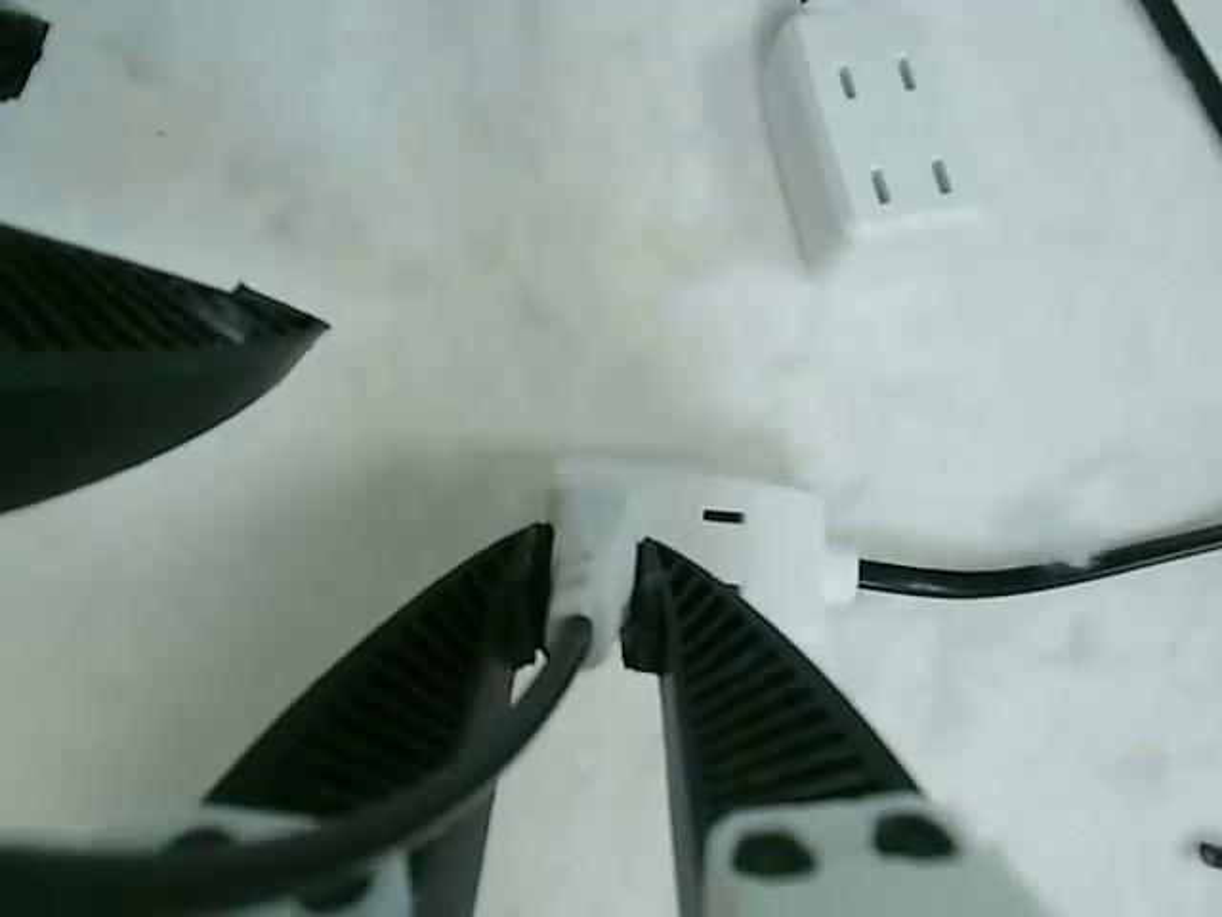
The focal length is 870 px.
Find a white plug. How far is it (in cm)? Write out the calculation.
Position in the image: (863, 123)
Endpoints: (774, 145), (950, 94)
Size in the image = √((950 − 774)² + (145 − 94)²) = 183 px
True size ≈ 2.9 cm
Depth = focal length × true size / size in the image = 870 × 2.9 / 183 = 13.8 cm
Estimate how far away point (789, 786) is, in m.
0.084
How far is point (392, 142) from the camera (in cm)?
14.2
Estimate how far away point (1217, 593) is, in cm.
14.3
